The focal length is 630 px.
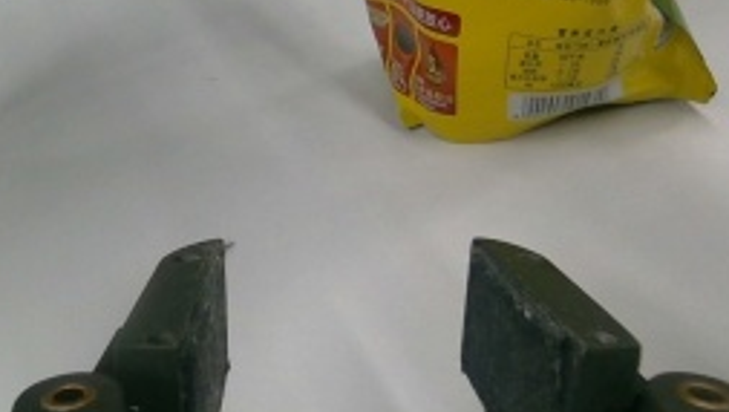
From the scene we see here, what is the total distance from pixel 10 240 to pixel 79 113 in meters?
0.069

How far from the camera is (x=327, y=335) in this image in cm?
18.1

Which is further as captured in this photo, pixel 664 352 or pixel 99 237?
pixel 99 237

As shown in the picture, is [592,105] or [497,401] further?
[592,105]

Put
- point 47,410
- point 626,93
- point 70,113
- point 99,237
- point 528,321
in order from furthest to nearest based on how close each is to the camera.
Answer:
point 70,113 > point 99,237 > point 626,93 > point 528,321 > point 47,410

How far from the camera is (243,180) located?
0.745ft

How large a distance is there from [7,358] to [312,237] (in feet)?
0.372

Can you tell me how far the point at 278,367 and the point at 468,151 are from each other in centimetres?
9.5

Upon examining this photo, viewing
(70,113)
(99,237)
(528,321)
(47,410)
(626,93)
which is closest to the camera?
(47,410)

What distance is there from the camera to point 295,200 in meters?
0.216

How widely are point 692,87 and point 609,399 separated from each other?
153mm

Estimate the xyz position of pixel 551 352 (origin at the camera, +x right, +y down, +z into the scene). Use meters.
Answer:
(0.023, 0.018, 0.078)

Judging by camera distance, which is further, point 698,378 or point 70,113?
point 70,113

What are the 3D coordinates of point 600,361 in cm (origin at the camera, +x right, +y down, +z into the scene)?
(2.7, 1.8, 7.3)

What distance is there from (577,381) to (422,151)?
15.0 cm

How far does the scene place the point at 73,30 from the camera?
1.034ft

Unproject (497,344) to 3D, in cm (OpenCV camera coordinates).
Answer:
(1.9, 2.1, 9.4)

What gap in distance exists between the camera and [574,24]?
16.8cm

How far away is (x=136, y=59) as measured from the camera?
0.946 feet

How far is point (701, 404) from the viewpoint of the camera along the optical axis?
70 millimetres

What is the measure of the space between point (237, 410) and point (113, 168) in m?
0.124

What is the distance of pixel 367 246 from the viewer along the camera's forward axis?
0.199m

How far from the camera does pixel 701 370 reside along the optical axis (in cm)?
15.7
